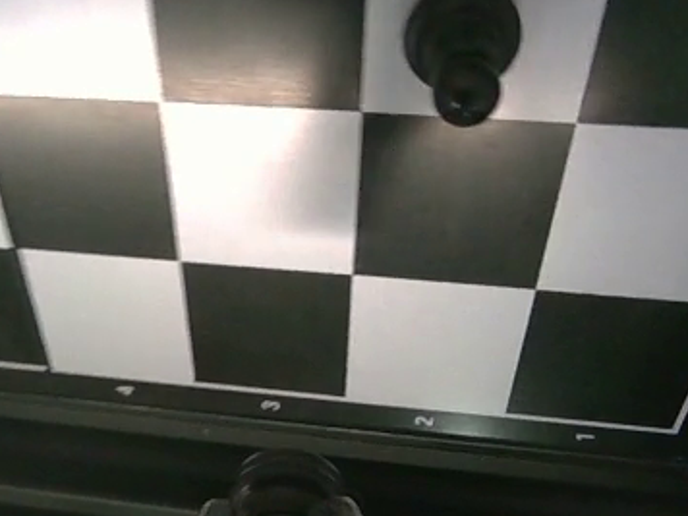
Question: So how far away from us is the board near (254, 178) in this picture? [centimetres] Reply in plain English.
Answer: Looking through the camera, the board near (254, 178) is about 12.5 cm away.

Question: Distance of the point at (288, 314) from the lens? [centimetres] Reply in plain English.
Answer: Relative to the camera, the point at (288, 314) sits at a depth of 14.2 cm.

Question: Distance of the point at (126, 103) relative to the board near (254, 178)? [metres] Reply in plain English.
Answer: The distance separating the board near (254, 178) and the point at (126, 103) is roughly 0.024 m.

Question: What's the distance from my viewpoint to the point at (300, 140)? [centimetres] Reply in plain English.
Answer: The z-distance from the camera to the point at (300, 140) is 12.0 cm.

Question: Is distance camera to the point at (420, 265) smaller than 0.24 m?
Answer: yep

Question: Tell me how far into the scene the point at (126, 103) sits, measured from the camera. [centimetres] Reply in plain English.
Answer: Seen from the camera, the point at (126, 103) lies at a depth of 11.9 cm.

